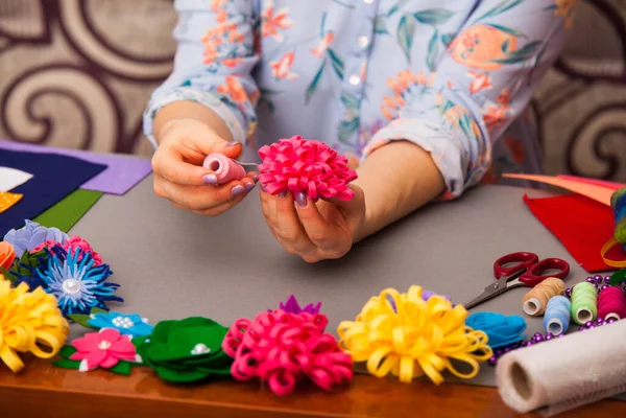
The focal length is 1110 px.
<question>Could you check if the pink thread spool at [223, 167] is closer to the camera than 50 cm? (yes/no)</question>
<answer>no</answer>
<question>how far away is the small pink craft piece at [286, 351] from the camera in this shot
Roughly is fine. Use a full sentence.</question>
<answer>In this image, the depth of the small pink craft piece at [286, 351] is roughly 85 cm.</answer>
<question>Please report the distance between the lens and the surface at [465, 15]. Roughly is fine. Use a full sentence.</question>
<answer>The surface at [465, 15] appears at a camera distance of 127 cm.</answer>
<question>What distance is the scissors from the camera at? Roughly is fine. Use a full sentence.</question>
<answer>The scissors have a depth from the camera of 103 cm.</answer>
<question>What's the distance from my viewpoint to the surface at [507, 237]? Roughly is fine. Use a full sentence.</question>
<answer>Relative to the camera, the surface at [507, 237] sits at a depth of 112 cm.</answer>
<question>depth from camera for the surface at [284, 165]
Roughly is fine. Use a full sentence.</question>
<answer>Along the camera's viewing axis, the surface at [284, 165] is 94 cm out.</answer>
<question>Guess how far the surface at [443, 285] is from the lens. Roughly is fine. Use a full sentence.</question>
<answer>The surface at [443, 285] has a depth from the camera of 102 cm.</answer>
